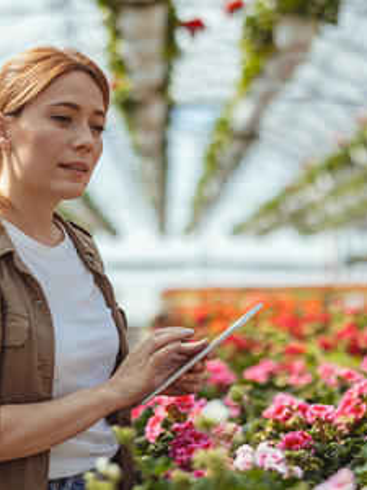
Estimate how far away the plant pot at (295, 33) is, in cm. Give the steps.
Edges: (272, 32), (316, 32)
Actual size ~ 32.4 cm
Size in pixels = 316 - 272 = 44 px
Focal length ~ 690 px
Depth = focal length * actual size / size in pixels = 690 * 32.4 / 44 = 508.1 cm
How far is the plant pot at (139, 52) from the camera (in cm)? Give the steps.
Edges: (121, 53), (162, 53)
Actual size ~ 30.0 cm
Size in pixels = 162 - 121 = 41 px
Depth = focal length * actual size / size in pixels = 690 * 30.0 / 41 = 504.9 cm
